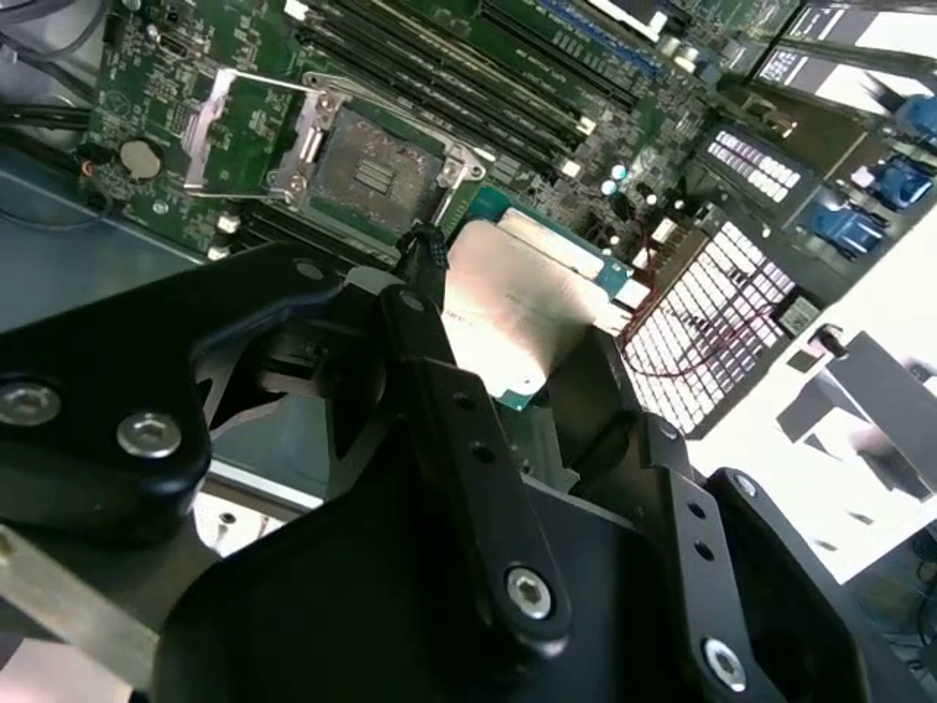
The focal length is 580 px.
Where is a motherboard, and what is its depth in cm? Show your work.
Position in the image: (353, 120)
Endpoints: (90, 132), (703, 132)
Span in pixels = 703 - 90 = 613 px
Actual span ~ 32.3 cm
Depth = focal length * actual span / span in pixels = 580 * 32.3 / 613 = 30.6 cm
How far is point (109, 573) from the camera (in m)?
0.061
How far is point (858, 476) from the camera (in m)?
0.459
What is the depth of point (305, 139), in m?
0.297
